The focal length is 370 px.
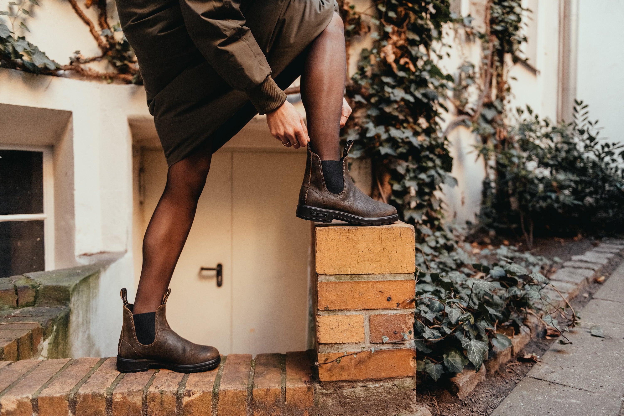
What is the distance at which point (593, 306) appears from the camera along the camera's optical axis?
192 cm

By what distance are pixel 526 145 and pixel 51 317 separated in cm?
396

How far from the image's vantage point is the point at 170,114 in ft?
3.62

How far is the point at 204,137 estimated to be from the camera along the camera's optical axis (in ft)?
3.52

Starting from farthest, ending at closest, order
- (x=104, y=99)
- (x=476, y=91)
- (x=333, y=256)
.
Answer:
1. (x=476, y=91)
2. (x=104, y=99)
3. (x=333, y=256)

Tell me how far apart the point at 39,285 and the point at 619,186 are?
4.52 metres

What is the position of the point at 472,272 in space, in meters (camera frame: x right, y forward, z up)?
(1.03, 2.36, -0.41)

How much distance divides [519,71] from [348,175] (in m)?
4.32

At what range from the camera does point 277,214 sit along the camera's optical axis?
2.68m

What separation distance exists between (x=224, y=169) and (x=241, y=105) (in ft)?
5.17

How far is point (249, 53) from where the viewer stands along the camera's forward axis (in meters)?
0.91

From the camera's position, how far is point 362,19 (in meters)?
2.19

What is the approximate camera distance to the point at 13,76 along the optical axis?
161cm

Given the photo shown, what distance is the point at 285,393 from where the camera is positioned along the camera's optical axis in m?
1.03

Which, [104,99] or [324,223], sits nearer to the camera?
[324,223]

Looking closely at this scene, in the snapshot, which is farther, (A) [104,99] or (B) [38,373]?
(A) [104,99]

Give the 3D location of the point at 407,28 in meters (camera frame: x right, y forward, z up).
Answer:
(0.57, 2.20, 1.07)

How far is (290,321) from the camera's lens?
2732mm

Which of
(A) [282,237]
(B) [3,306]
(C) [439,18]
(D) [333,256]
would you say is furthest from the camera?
(A) [282,237]

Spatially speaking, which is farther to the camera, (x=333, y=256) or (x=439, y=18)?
(x=439, y=18)

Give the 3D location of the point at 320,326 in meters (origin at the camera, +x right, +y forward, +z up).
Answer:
(0.02, 1.02, -0.33)

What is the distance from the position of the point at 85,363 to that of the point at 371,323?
2.91 feet

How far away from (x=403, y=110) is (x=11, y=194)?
2147 mm
